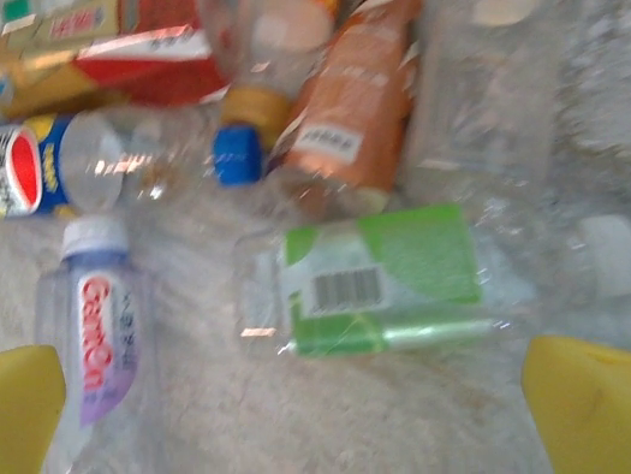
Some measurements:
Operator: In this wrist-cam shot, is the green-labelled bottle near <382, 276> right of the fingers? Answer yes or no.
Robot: Yes
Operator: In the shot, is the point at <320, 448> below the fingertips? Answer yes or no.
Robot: Yes.
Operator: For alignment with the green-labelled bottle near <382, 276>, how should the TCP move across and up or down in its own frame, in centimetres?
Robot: It's 3.5 cm to the right and 3.6 cm down.
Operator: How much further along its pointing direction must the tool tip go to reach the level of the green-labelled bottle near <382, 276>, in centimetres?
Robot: The green-labelled bottle near <382, 276> is 7.8 cm ahead.
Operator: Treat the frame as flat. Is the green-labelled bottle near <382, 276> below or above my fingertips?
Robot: The green-labelled bottle near <382, 276> appears above the fingertips in the frame.
